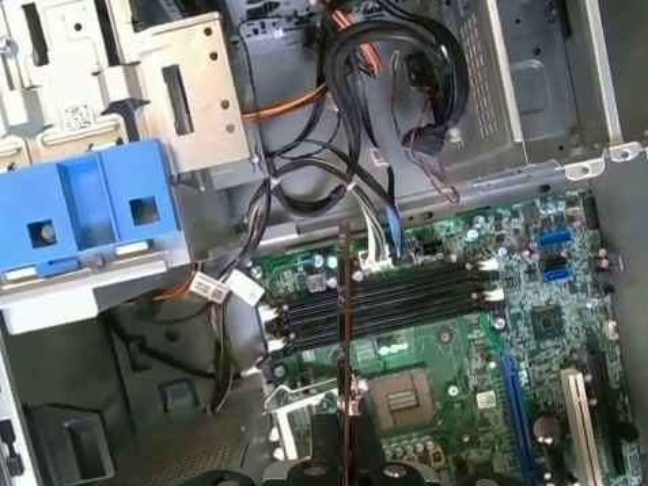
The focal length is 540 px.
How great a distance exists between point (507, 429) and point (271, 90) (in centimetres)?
29.2

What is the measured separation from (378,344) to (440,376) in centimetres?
5.1

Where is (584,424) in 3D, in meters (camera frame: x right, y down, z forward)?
(0.180, 0.125, 0.370)

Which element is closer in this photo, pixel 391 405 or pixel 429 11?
pixel 429 11

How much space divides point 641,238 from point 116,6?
0.318 m

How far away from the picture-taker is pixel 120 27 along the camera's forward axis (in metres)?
0.219

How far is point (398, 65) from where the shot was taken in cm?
36.7

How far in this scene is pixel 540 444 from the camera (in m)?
0.379

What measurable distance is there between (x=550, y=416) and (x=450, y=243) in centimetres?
14.2

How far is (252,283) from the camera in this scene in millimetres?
346

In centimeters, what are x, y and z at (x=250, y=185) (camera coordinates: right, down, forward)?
(-5.1, -4.0, 37.2)

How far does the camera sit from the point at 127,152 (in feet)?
0.697

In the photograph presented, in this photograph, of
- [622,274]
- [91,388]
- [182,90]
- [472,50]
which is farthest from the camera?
[622,274]

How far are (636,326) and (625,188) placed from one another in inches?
3.70

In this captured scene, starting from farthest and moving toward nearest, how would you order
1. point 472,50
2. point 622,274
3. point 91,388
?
1. point 622,274
2. point 91,388
3. point 472,50

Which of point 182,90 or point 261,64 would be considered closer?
point 182,90

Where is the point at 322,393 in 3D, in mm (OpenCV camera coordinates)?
(-1, 104, 366)

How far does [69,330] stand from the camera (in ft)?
1.024

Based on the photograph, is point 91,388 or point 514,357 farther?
point 514,357

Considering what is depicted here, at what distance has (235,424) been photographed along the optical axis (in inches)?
12.86

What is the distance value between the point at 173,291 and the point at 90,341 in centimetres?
6.7

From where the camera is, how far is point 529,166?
24.4 cm

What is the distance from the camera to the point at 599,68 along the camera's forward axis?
0.234m
